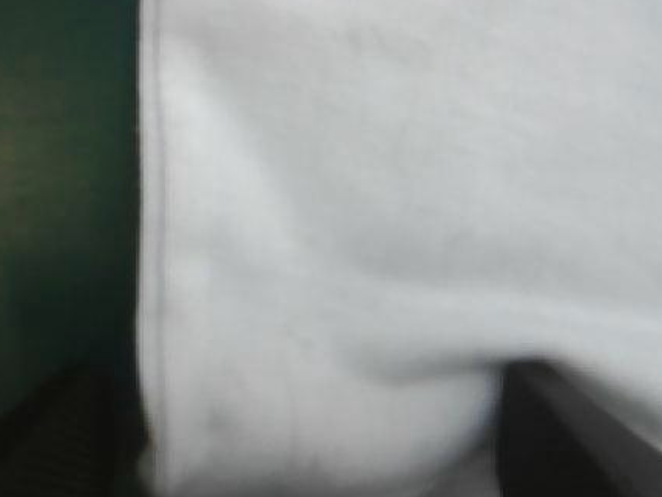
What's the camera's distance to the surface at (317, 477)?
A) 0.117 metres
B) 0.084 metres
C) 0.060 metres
A
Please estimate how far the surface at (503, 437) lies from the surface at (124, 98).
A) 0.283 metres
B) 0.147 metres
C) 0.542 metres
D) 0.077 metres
D
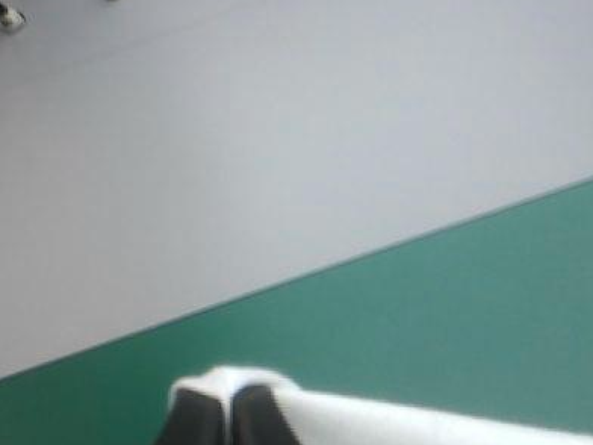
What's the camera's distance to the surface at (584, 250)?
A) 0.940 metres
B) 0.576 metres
B
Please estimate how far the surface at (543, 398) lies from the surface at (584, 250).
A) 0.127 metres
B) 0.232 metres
A
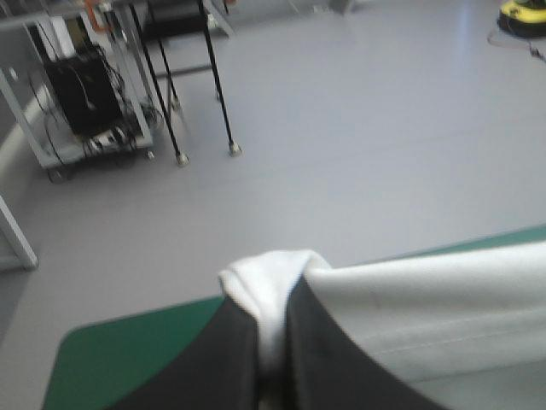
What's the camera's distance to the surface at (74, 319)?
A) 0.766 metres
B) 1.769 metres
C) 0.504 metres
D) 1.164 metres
B
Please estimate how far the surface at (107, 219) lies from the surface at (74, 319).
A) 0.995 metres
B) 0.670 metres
B
